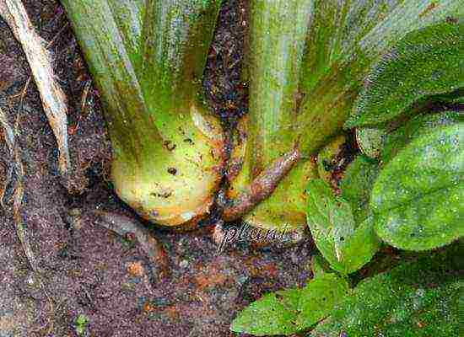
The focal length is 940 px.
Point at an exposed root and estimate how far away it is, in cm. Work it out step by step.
Position in the image: (261, 186)
Endpoints: (225, 220), (299, 151)
Span in the image = √((299 - 225)² + (220 - 151)²) = 101 px
Real span ≈ 4.2 cm
Depth = focal length × real span / span in the image = 940 × 4.2 / 101 = 39.1 cm
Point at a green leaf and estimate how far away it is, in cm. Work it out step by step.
Position in the image: (338, 229)
Endpoints: (309, 183), (362, 265)
Span in the image = √((362 - 309)² + (265 - 183)²) = 98 px
Real span ≈ 3.8 cm
Depth = focal length × real span / span in the image = 940 × 3.8 / 98 = 36.4 cm
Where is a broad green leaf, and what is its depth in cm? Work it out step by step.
Position in the image: (292, 307)
Endpoints: (232, 330), (348, 286)
Span in the image = √((348 - 232)² + (330 - 286)²) = 124 px
Real span ≈ 4.9 cm
Depth = focal length × real span / span in the image = 940 × 4.9 / 124 = 37.1 cm
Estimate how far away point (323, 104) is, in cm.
37.7
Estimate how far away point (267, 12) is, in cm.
36.6
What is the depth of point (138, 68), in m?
0.377
